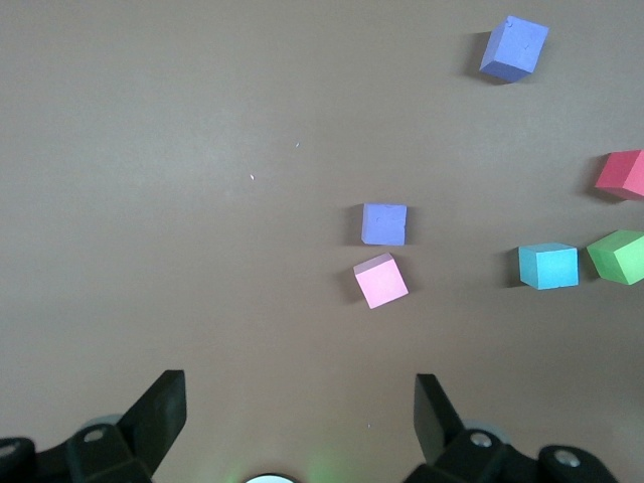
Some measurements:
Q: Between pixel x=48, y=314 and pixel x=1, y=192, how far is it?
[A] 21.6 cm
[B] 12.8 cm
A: A
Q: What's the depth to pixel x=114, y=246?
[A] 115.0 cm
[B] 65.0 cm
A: B
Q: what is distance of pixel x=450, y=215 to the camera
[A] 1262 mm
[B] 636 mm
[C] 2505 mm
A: B
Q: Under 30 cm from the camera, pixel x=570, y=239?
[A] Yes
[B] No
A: B
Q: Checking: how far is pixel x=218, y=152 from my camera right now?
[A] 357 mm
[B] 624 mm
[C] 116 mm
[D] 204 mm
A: B
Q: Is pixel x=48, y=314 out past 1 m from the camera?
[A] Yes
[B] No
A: B
